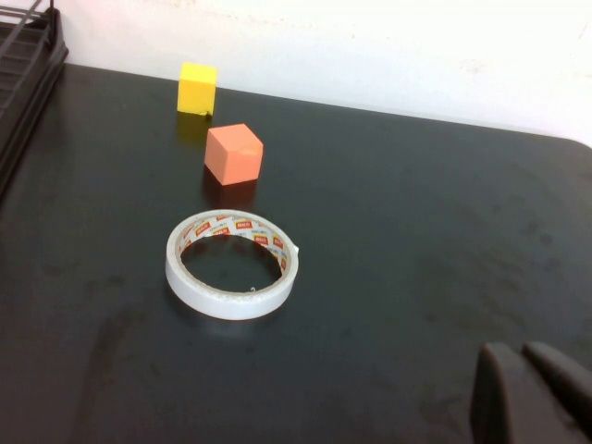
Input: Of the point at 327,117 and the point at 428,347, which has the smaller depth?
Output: The point at 428,347.
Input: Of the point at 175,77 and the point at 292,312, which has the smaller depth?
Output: The point at 292,312.
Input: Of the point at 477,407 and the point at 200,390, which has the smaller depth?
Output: The point at 477,407.
